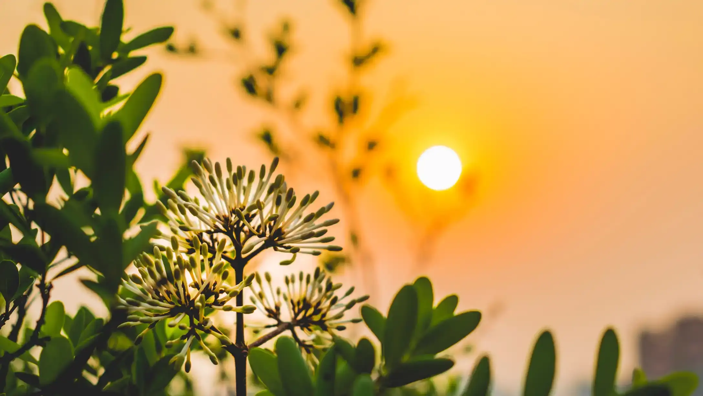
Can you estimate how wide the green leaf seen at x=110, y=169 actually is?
1.6 centimeters.
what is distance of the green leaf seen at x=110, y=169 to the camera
32.2 centimeters.
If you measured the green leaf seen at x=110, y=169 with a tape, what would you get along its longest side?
4.5 centimeters.
